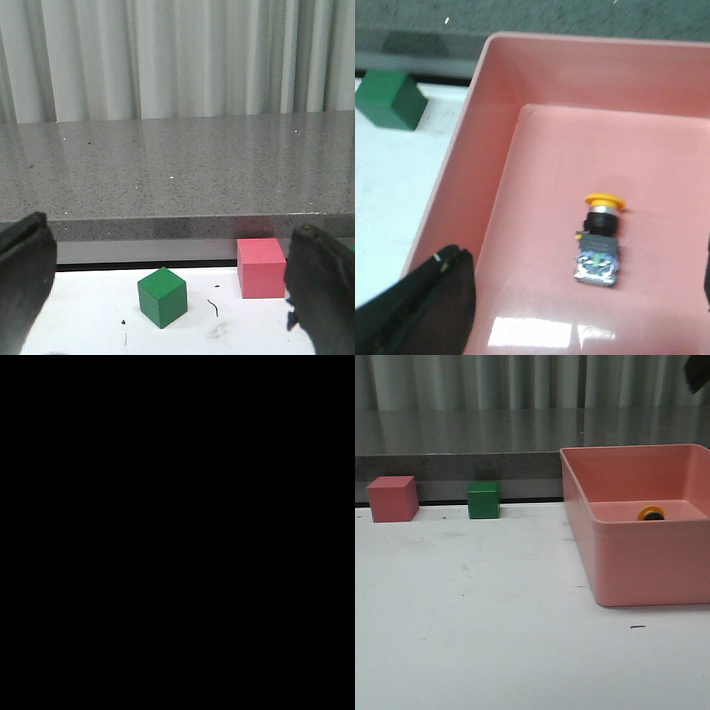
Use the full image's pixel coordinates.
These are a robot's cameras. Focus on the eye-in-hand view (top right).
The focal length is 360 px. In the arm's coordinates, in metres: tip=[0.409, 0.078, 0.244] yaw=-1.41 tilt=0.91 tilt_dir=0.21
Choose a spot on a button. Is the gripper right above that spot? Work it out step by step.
Button: pixel (599, 240)
Where the gripper would land: (608, 345)
Error right in the picture ≈ -0.002 m
Error up in the picture ≈ 0.076 m
Picture right, in the arm's axes = (cos(yaw), sin(yaw)) = (cos(-1.41), sin(-1.41)) = (0.160, -0.987)
Picture up, in the arm's axes = (-sin(yaw), cos(yaw)) = (0.987, 0.160)
Move = error right * picture right + error up * picture up = -0.002 * (0.160, -0.987) + 0.076 * (0.987, 0.160) = (0.075, 0.014) m
Goal = tip + move = (0.409, 0.078) + (0.075, 0.014) = (0.484, 0.092) m
Length of the move = sqrt(0.075^2 + 0.014^2) = 0.076 m
Lined up (within 0.02 m)? 0.076 >= 0.02, so no
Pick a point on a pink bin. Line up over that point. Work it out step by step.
Pink bin: pixel (545, 89)
Where the gripper would land: (608, 345)
Error right in the picture ≈ -0.052 m
Error up in the picture ≈ 0.246 m
Picture right, in the arm's axes = (cos(yaw), sin(yaw)) = (cos(-1.41), sin(-1.41)) = (0.160, -0.987)
Picture up, in the arm's axes = (-sin(yaw), cos(yaw)) = (0.987, 0.160)
Move = error right * picture right + error up * picture up = -0.052 * (0.160, -0.987) + 0.246 * (0.987, 0.160) = (0.234, 0.091) m
Goal = tip + move = (0.409, 0.078) + (0.234, 0.091) = (0.643, 0.169) m
Length of the move = sqrt(0.234^2 + 0.091^2) = 0.251 m
Lined up before the move (within 0.02 m)? 0.251 >= 0.02, so no
